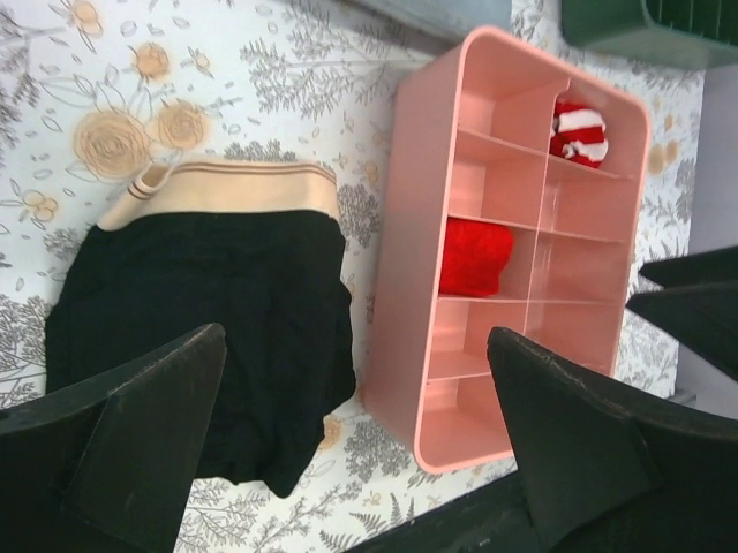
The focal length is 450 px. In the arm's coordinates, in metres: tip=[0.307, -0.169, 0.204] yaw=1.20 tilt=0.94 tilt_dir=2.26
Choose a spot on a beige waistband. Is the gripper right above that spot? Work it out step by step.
Beige waistband: pixel (201, 184)
Spot straight below the gripper: (212, 287)
Offset right in the image ~ -0.006 m
Offset up in the image ~ 0.064 m
Image right, in the arm's axes = (cos(yaw), sin(yaw)) = (cos(1.20), sin(1.20)) = (0.362, 0.932)
Image up, in the arm's axes = (-sin(yaw), cos(yaw)) = (-0.932, 0.362)
Move = offset right * image right + offset up * image up = -0.006 * (0.362, 0.932) + 0.064 * (-0.932, 0.362) = (-0.062, 0.018) m
New position = tip + move = (0.307, -0.169) + (-0.062, 0.018) = (0.245, -0.151) m
Distance to move = sqrt((-0.062)**2 + 0.018**2) = 0.065 m
Lined up (within 0.02 m)? 0.065 >= 0.02, so no
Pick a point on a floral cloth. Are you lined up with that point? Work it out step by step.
Floral cloth: pixel (113, 85)
Spot straight below the gripper: (212, 287)
Offset right in the image ~ -0.052 m
Offset up in the image ~ 0.119 m
Image right, in the arm's axes = (cos(yaw), sin(yaw)) = (cos(1.20), sin(1.20)) = (0.362, 0.932)
Image up, in the arm's axes = (-sin(yaw), cos(yaw)) = (-0.932, 0.362)
Move = offset right * image right + offset up * image up = -0.052 * (0.362, 0.932) + 0.119 * (-0.932, 0.362) = (-0.130, -0.005) m
New position = tip + move = (0.307, -0.169) + (-0.130, -0.005) = (0.177, -0.174) m
Distance to move = sqrt((-0.130)**2 + (-0.005)**2) = 0.130 m
Lined up (within 0.02 m)? 0.130 >= 0.02, so no
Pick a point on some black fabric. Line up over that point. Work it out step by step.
Black fabric: pixel (255, 273)
Spot straight below the gripper: (212, 287)
Offset right in the image ~ 0.025 m
Offset up in the image ~ 0.008 m
Image right, in the arm's axes = (cos(yaw), sin(yaw)) = (cos(1.20), sin(1.20)) = (0.362, 0.932)
Image up, in the arm's axes = (-sin(yaw), cos(yaw)) = (-0.932, 0.362)
Move = offset right * image right + offset up * image up = 0.025 * (0.362, 0.932) + 0.008 * (-0.932, 0.362) = (0.002, 0.026) m
New position = tip + move = (0.307, -0.169) + (0.002, 0.026) = (0.309, -0.143) m
Distance to move = sqrt(0.002**2 + 0.026**2) = 0.026 m
Already lined up (within 0.02 m)? 0.026 >= 0.02, so no
